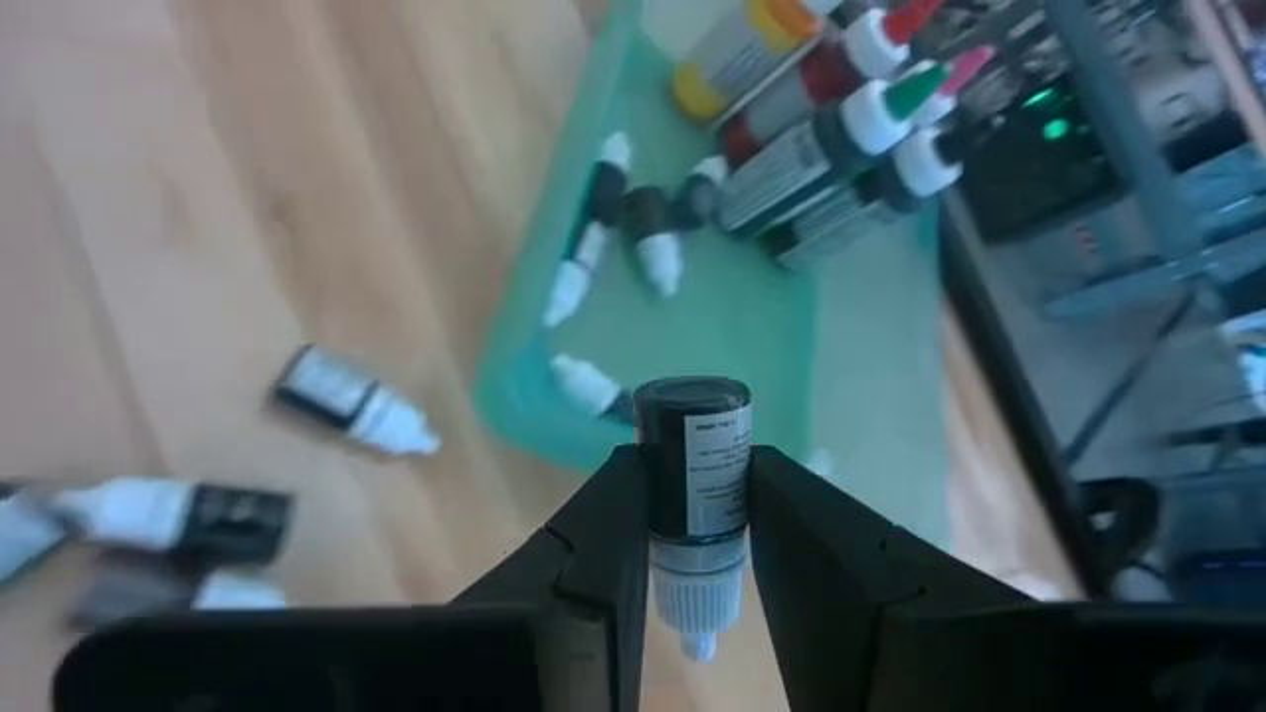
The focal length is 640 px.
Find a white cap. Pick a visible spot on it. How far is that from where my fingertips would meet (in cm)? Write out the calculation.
Where the fingertips would meet: pixel (696, 469), depth ≈ 10.9 cm
White cap: pixel (388, 426), depth ≈ 19.1 cm
Ahead = object depth - fingertip depth = 19.1 - 10.9 = 8.2 cm
Right of the fingertips ≈ -8.4 cm
Down from the fingertips ≈ 0.1 cm
Total distance = √(ahead² + right² + down²) = √(8.2² + (-8.4)² + 0.1²) = 11.7 cm
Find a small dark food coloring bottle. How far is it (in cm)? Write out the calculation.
Pixel: (885, 196)
Opposite edges: (781, 264), (962, 139)
Span in the image = √((962 - 781)² + (264 - 139)²) = 220 px
True span ≈ 10.1 cm
Depth = focal length · true span / span in the image = 640 · 10.1 / 220 = 29.4 cm
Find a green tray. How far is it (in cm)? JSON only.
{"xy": [823, 337], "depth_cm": 34.7}
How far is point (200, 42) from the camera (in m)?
0.21
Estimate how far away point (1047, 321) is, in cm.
265.6
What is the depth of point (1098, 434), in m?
2.60
